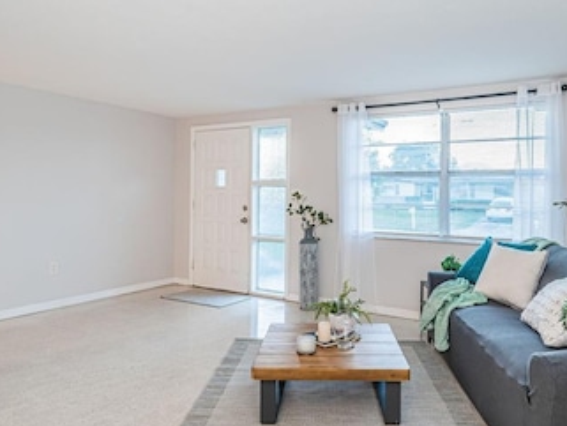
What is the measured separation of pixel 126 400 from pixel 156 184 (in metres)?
3.94

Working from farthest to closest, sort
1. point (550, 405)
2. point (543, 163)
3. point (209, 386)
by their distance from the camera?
point (543, 163) > point (209, 386) > point (550, 405)

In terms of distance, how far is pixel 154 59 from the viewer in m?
3.86

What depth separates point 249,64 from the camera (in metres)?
3.87

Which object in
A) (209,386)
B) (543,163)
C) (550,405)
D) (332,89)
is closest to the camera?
(550,405)

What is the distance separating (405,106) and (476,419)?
3167 mm

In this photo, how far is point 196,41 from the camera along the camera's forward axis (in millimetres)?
3405

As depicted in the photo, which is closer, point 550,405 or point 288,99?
point 550,405

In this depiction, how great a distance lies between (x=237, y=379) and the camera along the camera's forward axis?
3.00m

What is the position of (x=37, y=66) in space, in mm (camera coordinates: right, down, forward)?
(-1986, -1186, 4175)

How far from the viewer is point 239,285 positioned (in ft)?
19.5

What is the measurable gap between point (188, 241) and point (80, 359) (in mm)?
3119

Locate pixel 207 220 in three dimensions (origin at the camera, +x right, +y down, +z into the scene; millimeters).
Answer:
(-963, 122, 6322)

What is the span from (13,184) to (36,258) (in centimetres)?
77

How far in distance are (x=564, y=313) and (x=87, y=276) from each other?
5271 mm

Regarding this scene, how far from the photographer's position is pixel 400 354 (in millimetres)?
2456

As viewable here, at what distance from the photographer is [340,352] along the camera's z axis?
2.52m

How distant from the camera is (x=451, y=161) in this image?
4.41 metres

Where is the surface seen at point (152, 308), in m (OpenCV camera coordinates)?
(-1.37, 1.05, 5.11)

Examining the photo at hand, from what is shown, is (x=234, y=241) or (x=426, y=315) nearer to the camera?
(x=426, y=315)

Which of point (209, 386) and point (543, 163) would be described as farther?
point (543, 163)

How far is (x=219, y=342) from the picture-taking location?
385 centimetres

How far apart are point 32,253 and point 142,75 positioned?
7.22 feet
